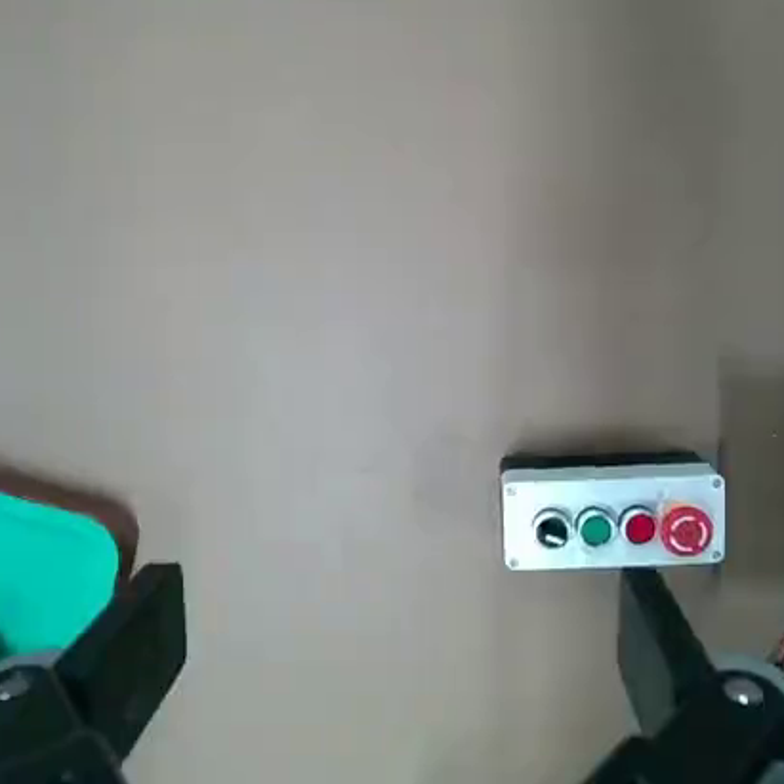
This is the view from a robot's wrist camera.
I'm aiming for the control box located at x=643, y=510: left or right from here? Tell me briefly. Right, as far as I can tell.
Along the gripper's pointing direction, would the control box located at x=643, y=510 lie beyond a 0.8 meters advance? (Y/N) N
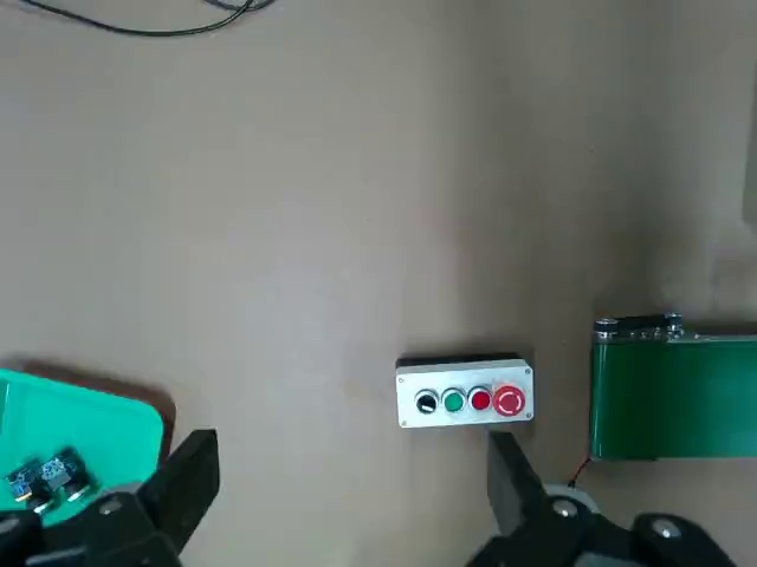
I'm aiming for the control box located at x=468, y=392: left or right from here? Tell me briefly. Right, as far as I can tell.
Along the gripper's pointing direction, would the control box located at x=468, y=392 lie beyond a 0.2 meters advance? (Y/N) Y
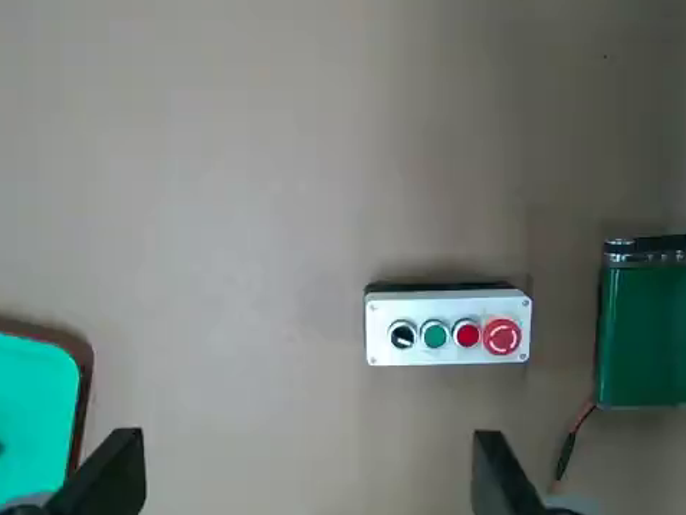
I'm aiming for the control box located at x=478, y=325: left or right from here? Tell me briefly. Right, as far as I can tell.
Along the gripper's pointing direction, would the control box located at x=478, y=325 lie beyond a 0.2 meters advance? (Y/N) Y
